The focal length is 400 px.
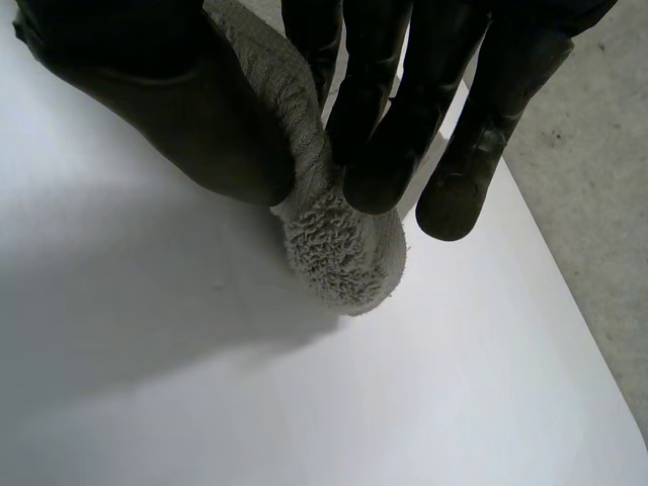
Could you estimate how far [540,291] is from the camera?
481mm

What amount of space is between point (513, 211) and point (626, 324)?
217 mm

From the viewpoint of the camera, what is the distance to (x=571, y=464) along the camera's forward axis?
0.34m

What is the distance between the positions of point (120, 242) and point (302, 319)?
0.290 ft

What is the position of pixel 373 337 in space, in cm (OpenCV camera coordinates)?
(3.0, 5.5, 22.5)

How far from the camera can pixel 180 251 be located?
0.16m

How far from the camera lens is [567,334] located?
48.7cm

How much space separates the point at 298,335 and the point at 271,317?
0.02 m

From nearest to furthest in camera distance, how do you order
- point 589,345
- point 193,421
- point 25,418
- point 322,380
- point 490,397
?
1. point 25,418
2. point 193,421
3. point 322,380
4. point 490,397
5. point 589,345

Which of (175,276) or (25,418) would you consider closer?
(25,418)

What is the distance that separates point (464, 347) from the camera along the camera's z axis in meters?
0.29

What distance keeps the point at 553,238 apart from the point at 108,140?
60.4 centimetres

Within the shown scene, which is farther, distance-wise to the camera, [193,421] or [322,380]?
[322,380]

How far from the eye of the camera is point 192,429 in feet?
0.45

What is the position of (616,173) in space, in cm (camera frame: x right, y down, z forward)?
(39.3, -8.8, 52.5)

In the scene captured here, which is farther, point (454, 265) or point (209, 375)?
point (454, 265)

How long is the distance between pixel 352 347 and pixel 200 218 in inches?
4.04

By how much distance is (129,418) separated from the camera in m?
0.13

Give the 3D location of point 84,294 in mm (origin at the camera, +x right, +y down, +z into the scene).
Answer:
(-78, 18, 131)

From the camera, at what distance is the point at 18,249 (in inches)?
4.87

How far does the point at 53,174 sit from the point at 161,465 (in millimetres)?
105

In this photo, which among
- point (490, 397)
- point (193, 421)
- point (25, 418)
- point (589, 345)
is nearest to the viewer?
point (25, 418)

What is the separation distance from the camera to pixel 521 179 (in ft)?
1.97
